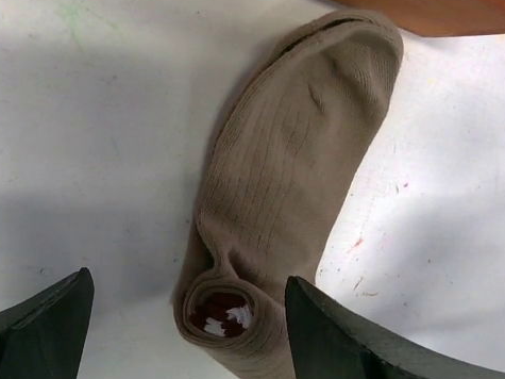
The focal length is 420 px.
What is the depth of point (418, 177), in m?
0.232
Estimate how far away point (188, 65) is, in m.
0.150
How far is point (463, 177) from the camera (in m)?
0.252
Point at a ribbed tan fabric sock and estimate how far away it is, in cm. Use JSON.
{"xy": [297, 134], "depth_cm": 17.6}
